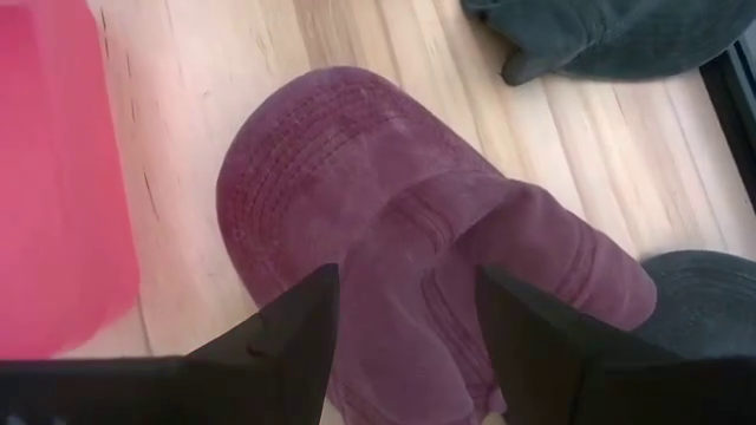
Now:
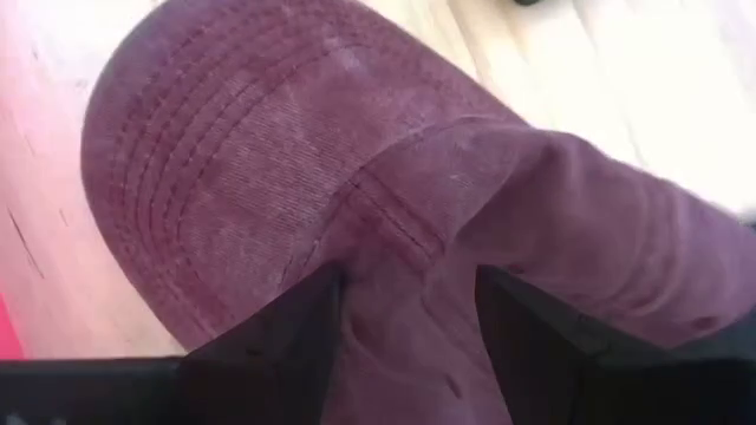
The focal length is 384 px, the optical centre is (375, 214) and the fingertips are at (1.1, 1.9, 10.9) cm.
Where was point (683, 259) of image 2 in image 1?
[594, 280]
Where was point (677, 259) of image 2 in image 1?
[590, 279]
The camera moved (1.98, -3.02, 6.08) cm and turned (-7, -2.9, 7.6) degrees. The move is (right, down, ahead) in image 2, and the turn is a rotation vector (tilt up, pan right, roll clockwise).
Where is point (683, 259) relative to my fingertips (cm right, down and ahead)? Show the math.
In image 1: (594, 280)
Lens distortion: small
Without the rotation = (594, 280) rotated by (7, 2.9, -7.6) degrees = (622, 203)
Shift in x = 622 - 683 = -61 px
Pixels from centre = 622 - 375 = 247 px
Depth = (focal length × move right - pixels from centre × move ahead) / shift = (384 × 1.98 - 247 × 6.08) / (-61) = (760.32 - 1501.76) / (-61) = -741.44 / (-61) = 12.2 cm
Right of the camera ≈ 10.0 cm
Down from the camera ≈ 1.4 cm
From the fingertips = (right, down, depth) - fingertips = (10.0, 1.4, 12.2) - (1.1, 1.9, 10.9) = (8.9, -0.5, 1.3) cm
Is that point where the fingertips would close? no
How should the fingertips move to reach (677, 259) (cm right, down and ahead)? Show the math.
In image 1: (590, 279)
Lens distortion: small
Without the rotation = (590, 279) rotated by (7, 2.9, -7.6) degrees = (618, 202)
Shift in x = 618 - 677 = -59 px
Pixels from centre = 618 - 375 = 243 px
Depth = (focal length × move right - pixels from centre × move ahead) / shift = (384 × 1.98 - 243 × 6.08) / (-59) = (760.32 - 1477.44) / (-59) = -717.12 / (-59) = 12.2 cm
Right of the camera ≈ 9.8 cm
Down from the camera ≈ 1.4 cm
From the fingertips = (right, down, depth) - fingertips = (9.8, 1.4, 12.2) - (1.1, 1.9, 10.9) = (8.7, -0.5, 1.3) cm
Is that point where the fingertips would close? no
